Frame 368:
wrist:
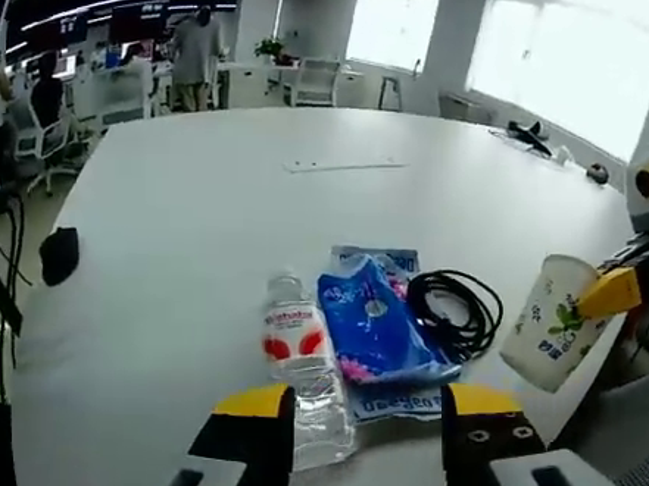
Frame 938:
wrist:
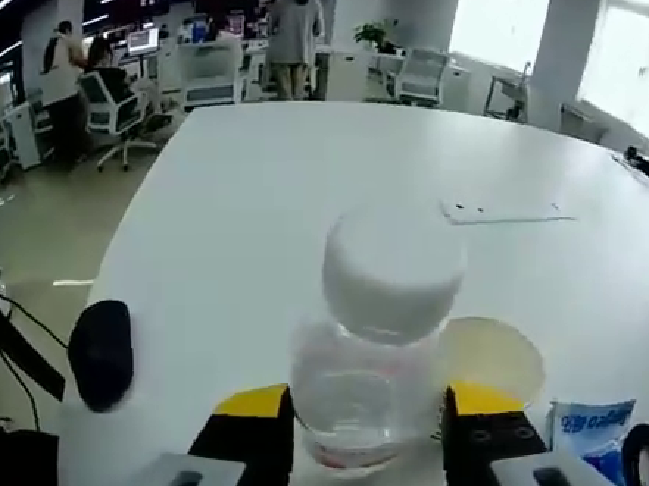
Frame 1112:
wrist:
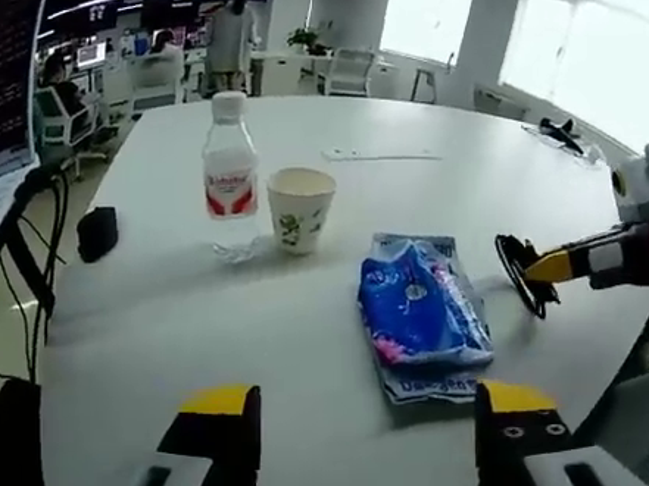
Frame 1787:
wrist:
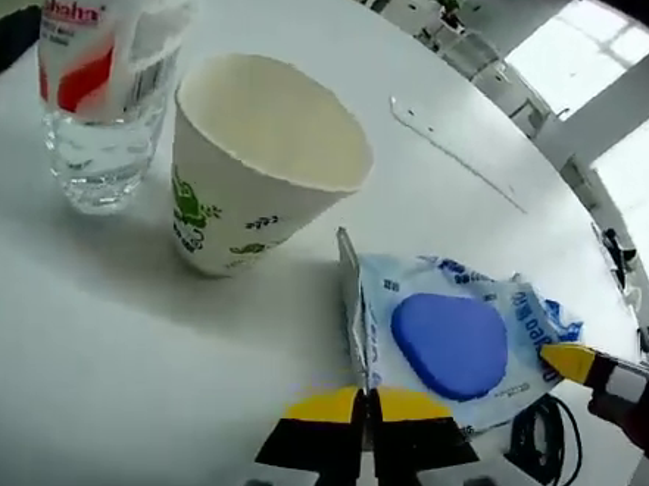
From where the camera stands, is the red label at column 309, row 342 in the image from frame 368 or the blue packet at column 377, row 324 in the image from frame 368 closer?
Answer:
the red label
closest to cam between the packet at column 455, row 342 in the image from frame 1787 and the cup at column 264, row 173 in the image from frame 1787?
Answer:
the cup
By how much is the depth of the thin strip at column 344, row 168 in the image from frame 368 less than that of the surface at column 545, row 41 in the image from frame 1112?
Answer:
1198 millimetres
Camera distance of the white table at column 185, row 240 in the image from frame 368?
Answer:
371 millimetres
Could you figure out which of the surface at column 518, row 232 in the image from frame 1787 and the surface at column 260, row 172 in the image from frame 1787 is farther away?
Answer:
the surface at column 518, row 232 in the image from frame 1787
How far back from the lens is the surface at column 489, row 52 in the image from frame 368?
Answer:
2278 millimetres
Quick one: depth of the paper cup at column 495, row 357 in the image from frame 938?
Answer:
150 millimetres
